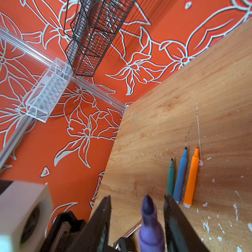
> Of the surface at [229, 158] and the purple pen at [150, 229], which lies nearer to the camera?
The purple pen at [150, 229].
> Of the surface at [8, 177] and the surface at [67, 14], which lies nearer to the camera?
The surface at [67, 14].
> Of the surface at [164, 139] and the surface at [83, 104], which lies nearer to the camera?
The surface at [164, 139].
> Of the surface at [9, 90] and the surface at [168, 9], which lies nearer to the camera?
The surface at [168, 9].
